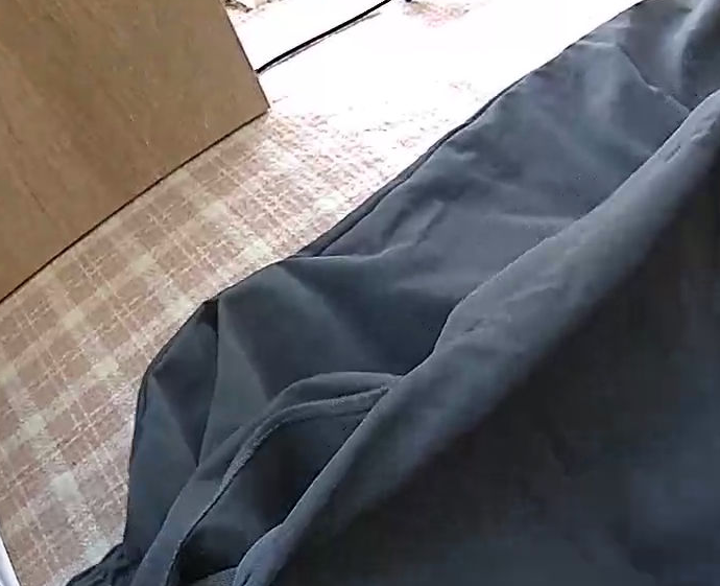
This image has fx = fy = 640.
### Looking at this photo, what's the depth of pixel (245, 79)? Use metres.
about 0.346 metres

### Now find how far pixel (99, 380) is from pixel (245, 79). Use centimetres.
about 18.4 centimetres

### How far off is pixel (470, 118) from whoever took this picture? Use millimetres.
about 340 millimetres

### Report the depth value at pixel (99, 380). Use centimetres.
about 27.8 centimetres

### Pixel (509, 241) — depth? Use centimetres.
about 28.5 centimetres

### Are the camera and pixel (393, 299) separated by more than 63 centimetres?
no

